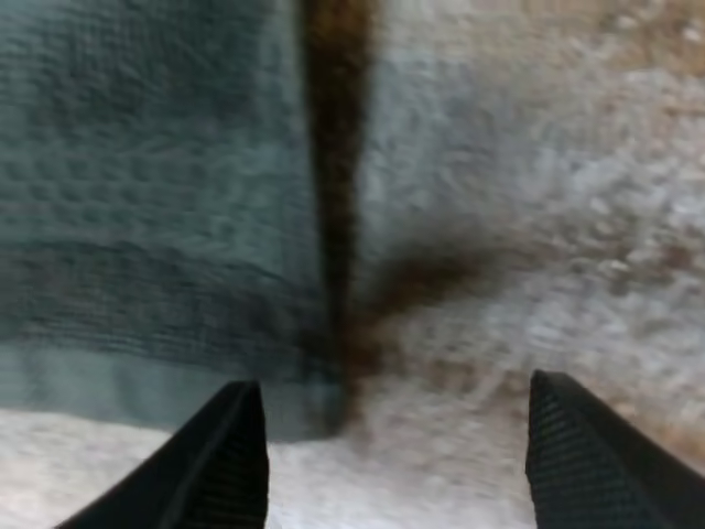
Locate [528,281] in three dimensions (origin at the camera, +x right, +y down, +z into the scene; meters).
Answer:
(0.033, 0.001, 0.131)

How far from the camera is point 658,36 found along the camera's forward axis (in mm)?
113

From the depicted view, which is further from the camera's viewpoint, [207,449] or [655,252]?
[655,252]

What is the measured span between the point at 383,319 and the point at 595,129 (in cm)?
5.6

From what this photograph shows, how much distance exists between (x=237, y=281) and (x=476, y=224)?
0.048 meters

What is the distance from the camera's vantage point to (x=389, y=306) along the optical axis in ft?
0.465

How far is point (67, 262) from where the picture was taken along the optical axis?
0.470 ft

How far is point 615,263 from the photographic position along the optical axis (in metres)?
0.124

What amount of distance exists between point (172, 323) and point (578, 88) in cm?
9.2

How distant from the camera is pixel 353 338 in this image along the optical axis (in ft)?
0.479

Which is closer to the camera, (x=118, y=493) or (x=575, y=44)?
(x=118, y=493)

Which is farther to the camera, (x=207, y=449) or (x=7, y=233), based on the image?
(x=7, y=233)

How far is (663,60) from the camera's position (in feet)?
0.372

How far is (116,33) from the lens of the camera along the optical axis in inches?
4.85

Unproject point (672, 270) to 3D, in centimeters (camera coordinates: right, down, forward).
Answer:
(5.6, -0.1, 12.1)

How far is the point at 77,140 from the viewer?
0.439 ft

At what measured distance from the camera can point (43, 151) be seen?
0.446 ft

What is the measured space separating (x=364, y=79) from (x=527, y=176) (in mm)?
36

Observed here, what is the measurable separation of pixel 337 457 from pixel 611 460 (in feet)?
0.269

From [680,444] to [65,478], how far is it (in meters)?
0.159

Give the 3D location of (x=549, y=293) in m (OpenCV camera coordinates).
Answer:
(0.036, 0.004, 0.130)
